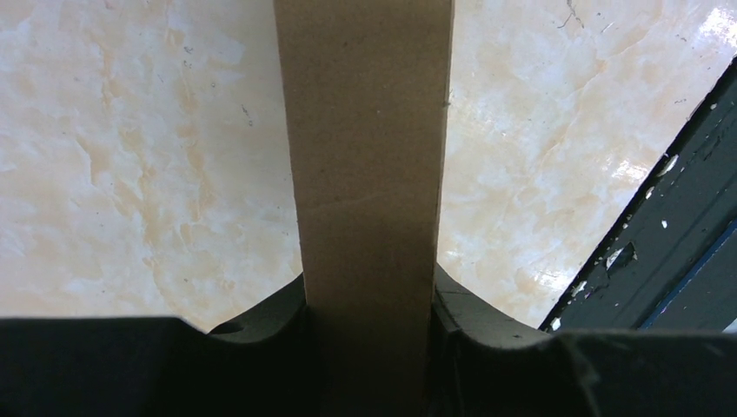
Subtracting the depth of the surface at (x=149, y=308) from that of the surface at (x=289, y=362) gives -185 millimetres.
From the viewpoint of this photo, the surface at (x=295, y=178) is 76 millimetres away.
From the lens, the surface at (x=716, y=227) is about 233 millimetres away.
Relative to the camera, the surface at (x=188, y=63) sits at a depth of 189 millimetres.
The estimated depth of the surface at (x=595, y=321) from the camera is 266 millimetres.
